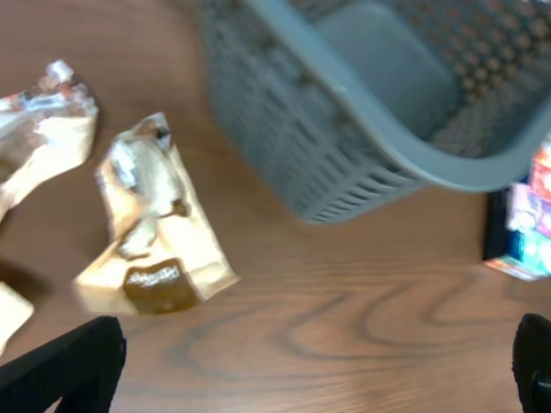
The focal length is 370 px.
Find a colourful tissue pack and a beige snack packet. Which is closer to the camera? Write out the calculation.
Colourful tissue pack: pixel (520, 248), depth ≈ 48.1 cm
Beige snack packet: pixel (161, 270), depth ≈ 38.4 cm
Depths: 38.4 < 48.1
Closer to the camera: beige snack packet
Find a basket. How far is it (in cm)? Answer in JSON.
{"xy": [316, 61], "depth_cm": 19.8}
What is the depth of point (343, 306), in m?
0.448
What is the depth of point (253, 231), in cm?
44.6
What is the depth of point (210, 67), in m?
0.344
